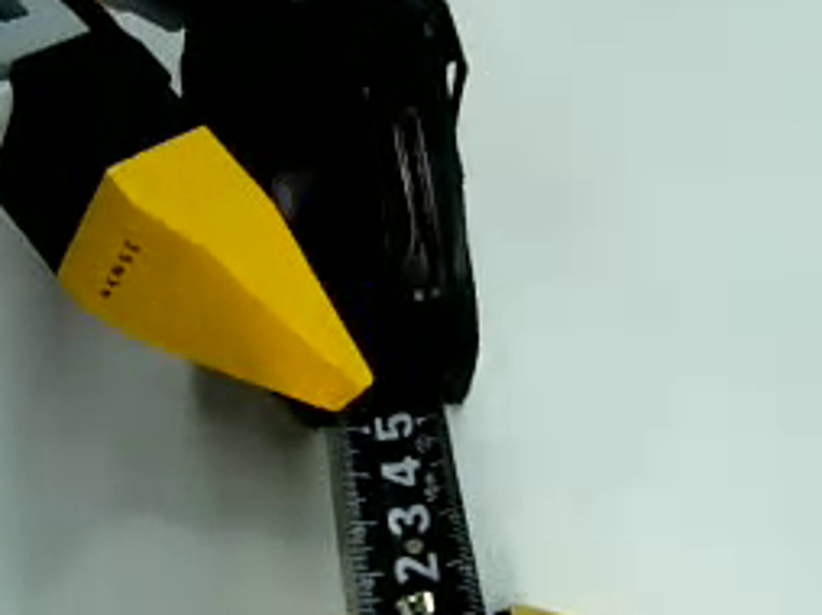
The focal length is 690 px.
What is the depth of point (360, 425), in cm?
12.7
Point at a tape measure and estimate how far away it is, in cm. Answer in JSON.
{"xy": [406, 545], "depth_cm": 11.2}
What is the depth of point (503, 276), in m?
0.16
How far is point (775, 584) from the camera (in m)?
0.12
